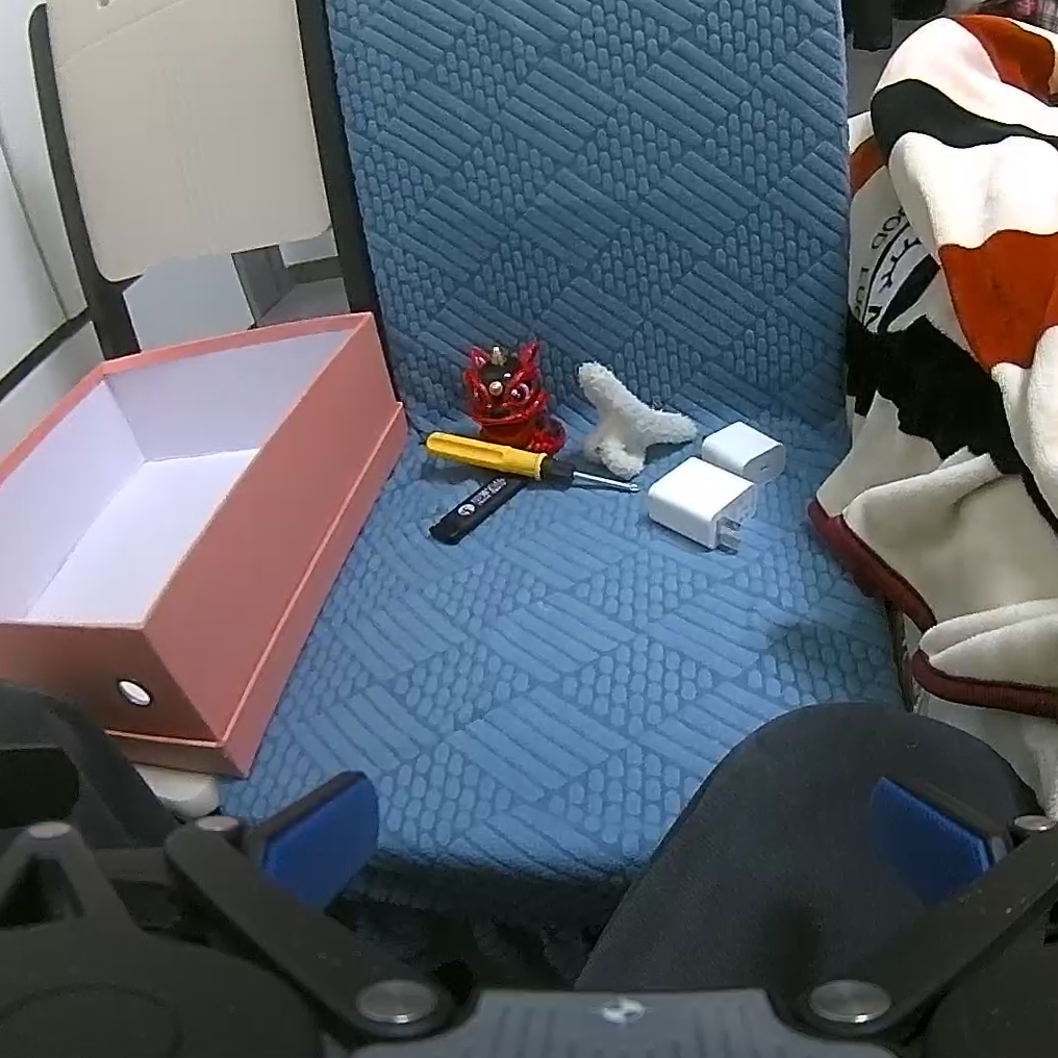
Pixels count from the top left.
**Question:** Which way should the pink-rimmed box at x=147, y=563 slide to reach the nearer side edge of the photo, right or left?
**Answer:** left

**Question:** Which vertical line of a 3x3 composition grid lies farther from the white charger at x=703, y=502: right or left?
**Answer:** left

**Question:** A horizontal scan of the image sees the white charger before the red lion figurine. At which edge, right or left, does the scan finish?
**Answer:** left

